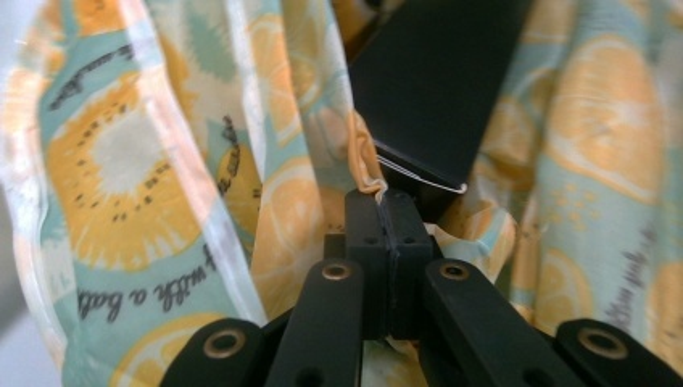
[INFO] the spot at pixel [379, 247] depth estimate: 74 mm
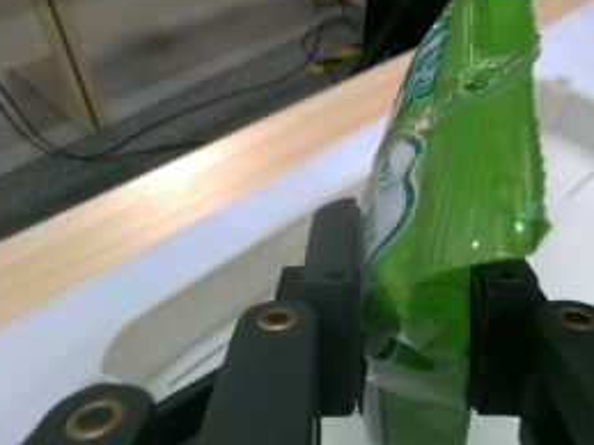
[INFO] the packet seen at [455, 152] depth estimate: 79 mm
